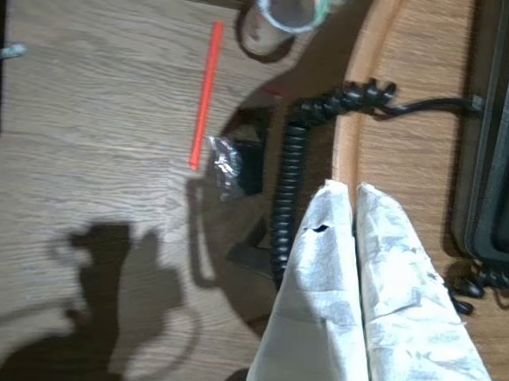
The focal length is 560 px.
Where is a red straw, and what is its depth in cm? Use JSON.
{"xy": [216, 27], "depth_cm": 89.5}
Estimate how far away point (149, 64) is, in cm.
86.5
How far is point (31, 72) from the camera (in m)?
0.814
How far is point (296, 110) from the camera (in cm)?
29.8
